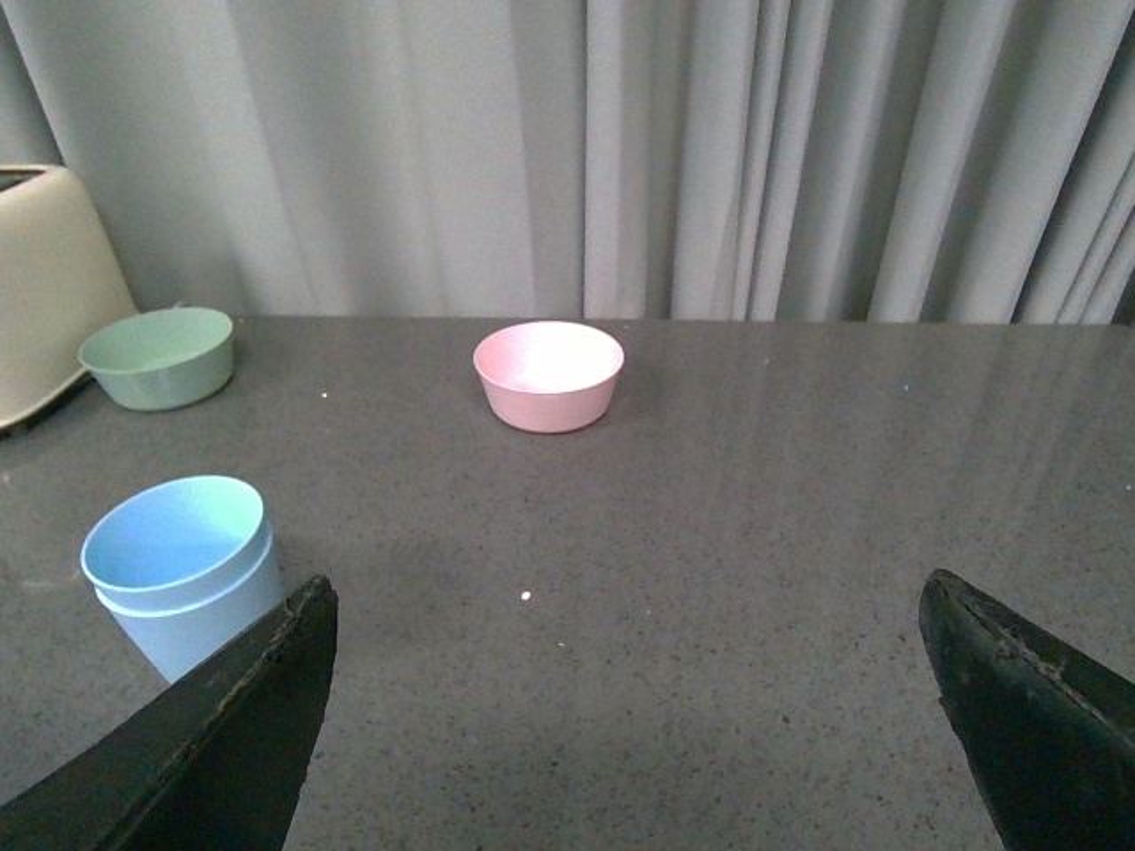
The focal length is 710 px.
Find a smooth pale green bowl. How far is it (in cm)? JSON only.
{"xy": [183, 371], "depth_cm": 56.9}
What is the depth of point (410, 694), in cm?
35.5
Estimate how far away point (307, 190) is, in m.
0.668
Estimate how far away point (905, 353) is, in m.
0.666
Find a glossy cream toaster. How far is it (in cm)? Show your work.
Location: (64, 291)
Edges: (68, 171), (68, 385)
Apparent span = 385 - 171 = 214 px
Physical span ≈ 19.2 cm
Depth = focal length × physical span / apparent span = 710 × 19.2 / 214 = 63.7 cm
